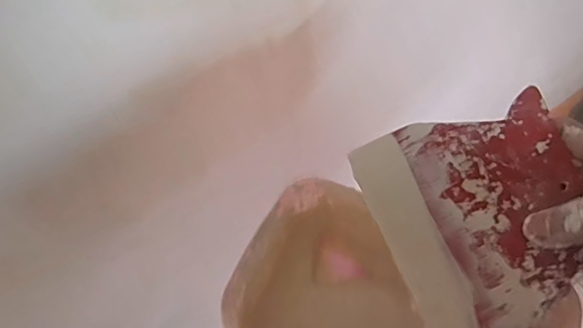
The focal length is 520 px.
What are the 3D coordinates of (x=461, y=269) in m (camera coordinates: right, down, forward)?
(0.087, 0.053, 0.248)

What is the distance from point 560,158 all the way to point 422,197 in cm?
7.7

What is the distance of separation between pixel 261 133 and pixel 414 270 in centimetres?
21.9

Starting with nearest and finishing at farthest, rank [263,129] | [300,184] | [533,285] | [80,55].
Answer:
[533,285] → [80,55] → [300,184] → [263,129]

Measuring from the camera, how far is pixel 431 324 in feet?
0.808

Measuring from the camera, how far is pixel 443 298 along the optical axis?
9.74 inches

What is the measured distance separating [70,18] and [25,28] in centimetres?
1.8

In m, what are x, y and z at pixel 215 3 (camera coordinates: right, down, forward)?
(-0.038, -0.087, 0.293)

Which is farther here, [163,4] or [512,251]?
[163,4]

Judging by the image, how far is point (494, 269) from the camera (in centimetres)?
24.7

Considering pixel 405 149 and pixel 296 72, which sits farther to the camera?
pixel 296 72

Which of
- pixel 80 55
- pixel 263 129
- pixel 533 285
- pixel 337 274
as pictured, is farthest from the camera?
pixel 263 129

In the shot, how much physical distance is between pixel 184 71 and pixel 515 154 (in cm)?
19.7

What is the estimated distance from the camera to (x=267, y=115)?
41.8 cm

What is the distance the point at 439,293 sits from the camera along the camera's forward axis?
0.248 meters

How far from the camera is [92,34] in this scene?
0.865ft

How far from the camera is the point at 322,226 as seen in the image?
35.6 centimetres

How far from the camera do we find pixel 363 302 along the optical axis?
0.325m

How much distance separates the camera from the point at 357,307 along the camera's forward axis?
1.063 feet

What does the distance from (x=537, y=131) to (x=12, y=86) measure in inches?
10.10

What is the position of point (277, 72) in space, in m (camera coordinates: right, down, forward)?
(-0.007, -0.065, 0.376)

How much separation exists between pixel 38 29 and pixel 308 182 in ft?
0.511

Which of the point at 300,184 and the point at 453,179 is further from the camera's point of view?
the point at 300,184
